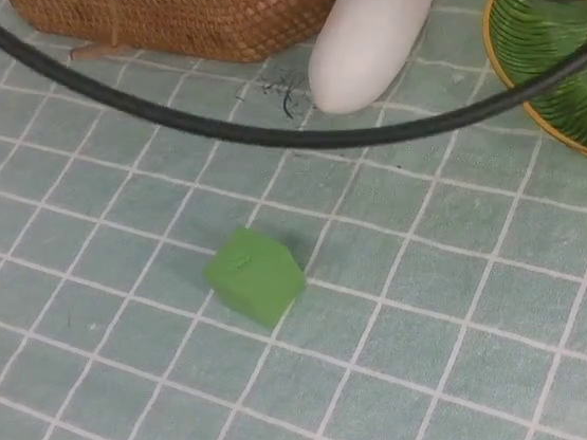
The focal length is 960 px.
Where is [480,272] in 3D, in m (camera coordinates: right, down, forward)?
(0.096, 0.027, 0.491)

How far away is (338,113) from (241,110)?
0.077 metres

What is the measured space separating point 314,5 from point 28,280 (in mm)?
243

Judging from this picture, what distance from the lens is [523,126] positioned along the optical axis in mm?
534

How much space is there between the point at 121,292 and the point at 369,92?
0.183 metres

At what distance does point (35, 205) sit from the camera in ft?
2.018

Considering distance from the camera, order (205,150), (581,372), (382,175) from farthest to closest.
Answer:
(205,150) > (382,175) > (581,372)

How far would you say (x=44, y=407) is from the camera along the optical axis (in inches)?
20.64

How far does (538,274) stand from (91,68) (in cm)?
35.1

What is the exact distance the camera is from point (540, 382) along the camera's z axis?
447 millimetres

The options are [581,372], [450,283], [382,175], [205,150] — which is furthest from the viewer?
[205,150]

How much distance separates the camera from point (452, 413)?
0.452 m

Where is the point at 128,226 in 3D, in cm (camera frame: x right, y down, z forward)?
(-9.9, 0.4, 58.0)

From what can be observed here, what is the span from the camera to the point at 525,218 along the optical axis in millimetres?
500

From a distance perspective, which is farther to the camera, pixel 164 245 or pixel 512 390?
pixel 164 245

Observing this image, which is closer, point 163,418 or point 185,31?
point 163,418

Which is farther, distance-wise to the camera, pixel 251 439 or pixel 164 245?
pixel 164 245

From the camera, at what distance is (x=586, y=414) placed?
43.3 centimetres

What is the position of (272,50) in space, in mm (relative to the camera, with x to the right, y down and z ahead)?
(-14, -110, 621)

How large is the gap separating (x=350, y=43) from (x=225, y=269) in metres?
0.148

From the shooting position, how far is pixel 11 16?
2.394 ft

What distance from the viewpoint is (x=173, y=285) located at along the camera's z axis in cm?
54.6

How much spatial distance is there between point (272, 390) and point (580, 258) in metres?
0.169
